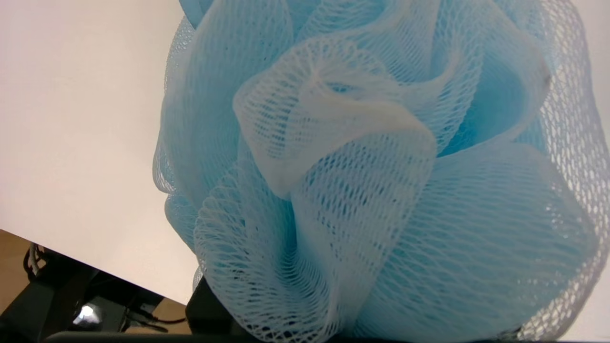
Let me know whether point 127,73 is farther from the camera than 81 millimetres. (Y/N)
Y

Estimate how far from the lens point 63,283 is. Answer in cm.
28.3 centimetres

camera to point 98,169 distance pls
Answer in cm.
20.5 centimetres

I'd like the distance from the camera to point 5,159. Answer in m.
0.210 metres

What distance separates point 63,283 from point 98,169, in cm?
15.7 centimetres

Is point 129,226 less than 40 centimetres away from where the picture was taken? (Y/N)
Y

